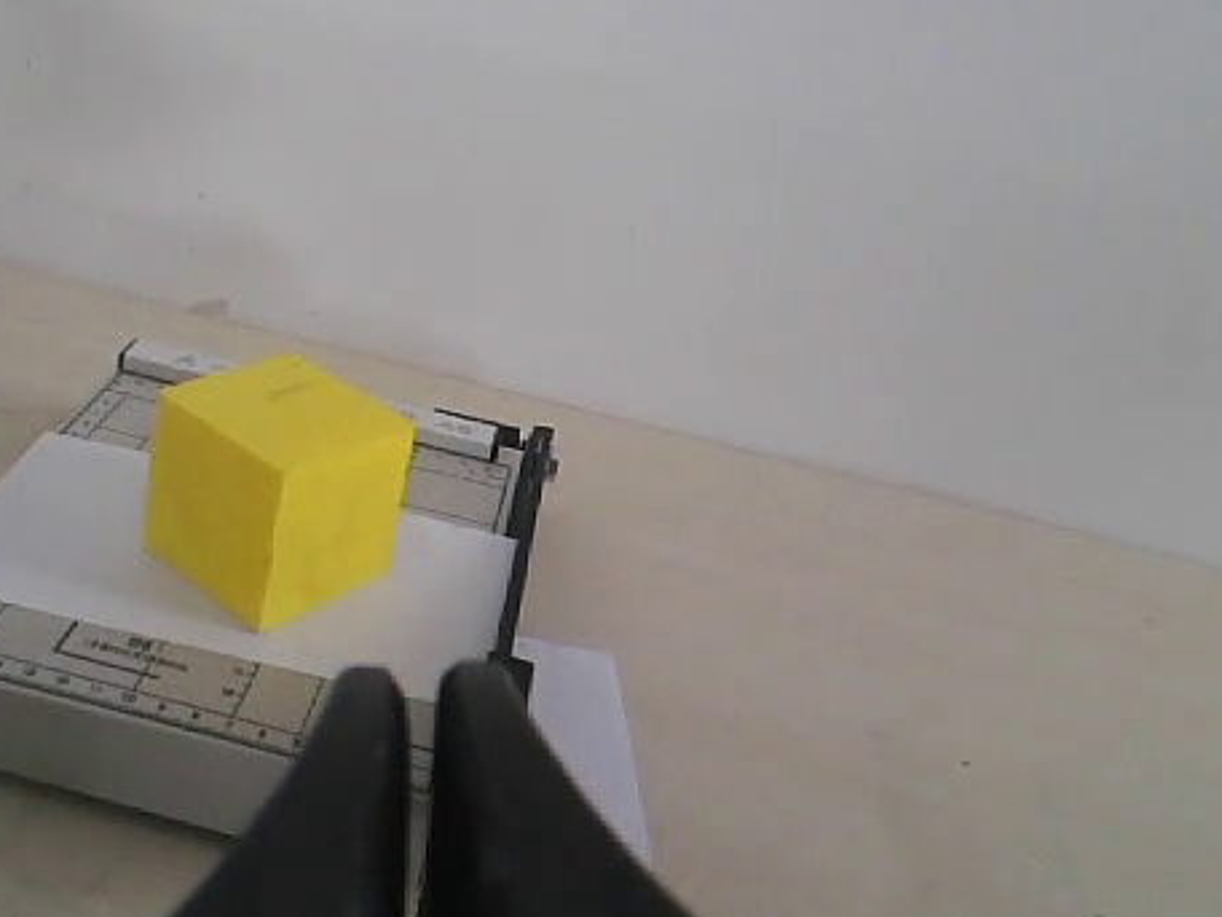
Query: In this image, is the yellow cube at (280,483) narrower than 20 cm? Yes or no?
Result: Yes
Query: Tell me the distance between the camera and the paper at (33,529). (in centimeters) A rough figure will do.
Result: 45 cm
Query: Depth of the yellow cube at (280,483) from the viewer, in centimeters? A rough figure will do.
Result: 39 cm
